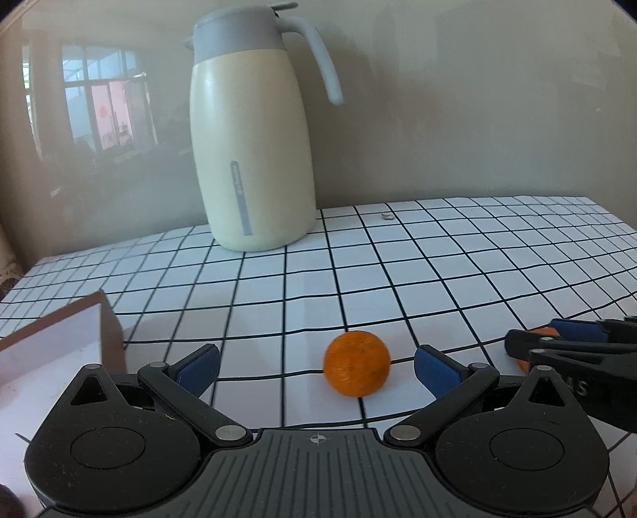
From the camera's view, to reach the small orange fruit at 357,362, which way must the cream thermos jug at 249,126 travel horizontally?
Right.
Moving the small orange fruit at 357,362 so it sits at the cream thermos jug at 249,126: farther from the camera, or closer to the camera?
Farther.
For the small orange fruit at 357,362 to reach the cream thermos jug at 249,126, which vertical direction in the image does it need to move?
Up.
is a 83 millimetres opening between the fingers too small for the small orange fruit at 357,362? True or false?
False.
